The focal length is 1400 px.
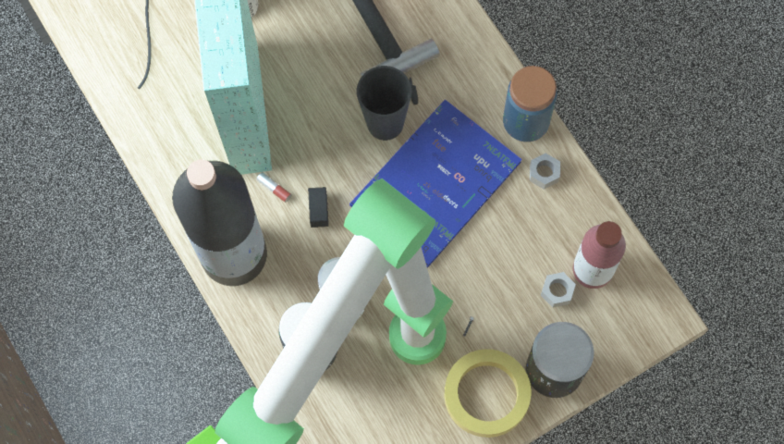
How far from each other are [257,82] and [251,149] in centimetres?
8.6

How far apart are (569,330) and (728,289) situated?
0.86 m

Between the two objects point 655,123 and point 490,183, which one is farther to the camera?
point 655,123

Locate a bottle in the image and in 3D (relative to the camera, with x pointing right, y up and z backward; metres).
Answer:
(220,221), at (-0.196, 0.001, -1.595)

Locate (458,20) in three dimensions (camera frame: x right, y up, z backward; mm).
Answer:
(92, 279, -1939)

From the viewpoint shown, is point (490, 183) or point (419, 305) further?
point (490, 183)

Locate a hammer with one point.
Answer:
(390, 43)

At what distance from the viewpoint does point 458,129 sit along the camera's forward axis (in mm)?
1877

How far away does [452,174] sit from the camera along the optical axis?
1857 mm

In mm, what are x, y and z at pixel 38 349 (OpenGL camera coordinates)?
(-619, -222, -2444)

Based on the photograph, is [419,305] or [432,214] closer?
[419,305]

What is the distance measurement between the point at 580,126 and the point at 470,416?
95.5cm

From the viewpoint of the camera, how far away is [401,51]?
6.246ft

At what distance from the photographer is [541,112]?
1.79 metres

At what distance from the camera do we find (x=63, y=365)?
2.43 meters

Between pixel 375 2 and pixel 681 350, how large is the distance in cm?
88.9

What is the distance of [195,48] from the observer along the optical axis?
1.93 metres

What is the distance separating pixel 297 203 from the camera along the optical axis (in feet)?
6.09

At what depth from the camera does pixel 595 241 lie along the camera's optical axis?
5.565ft
